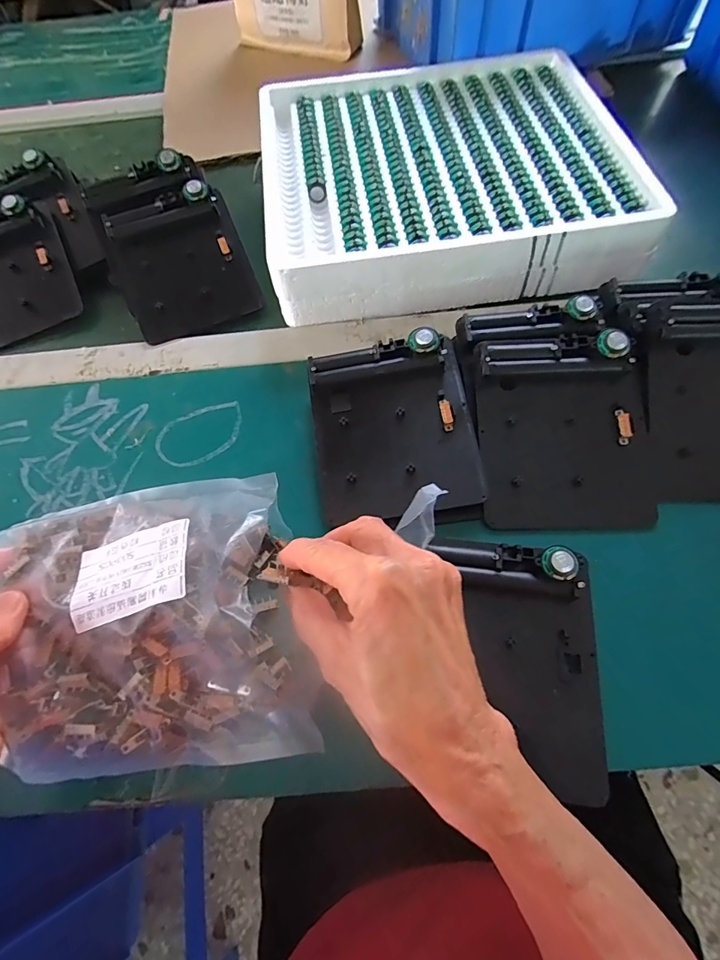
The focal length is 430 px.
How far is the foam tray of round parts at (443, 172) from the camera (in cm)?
41.6
